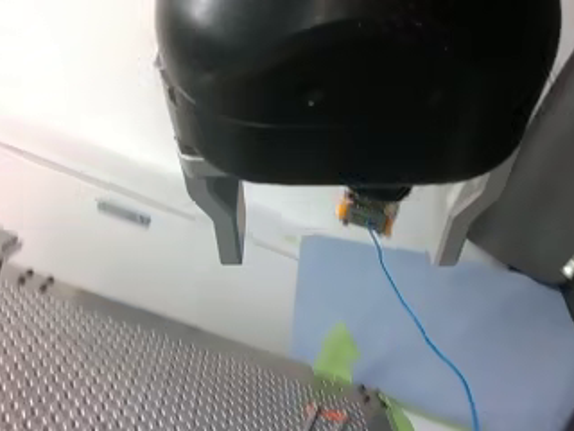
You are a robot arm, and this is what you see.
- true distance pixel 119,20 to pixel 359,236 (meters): 0.8
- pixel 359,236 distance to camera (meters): 1.4
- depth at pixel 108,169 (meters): 1.3
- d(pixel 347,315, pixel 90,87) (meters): 0.9
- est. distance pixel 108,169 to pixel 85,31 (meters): 0.4
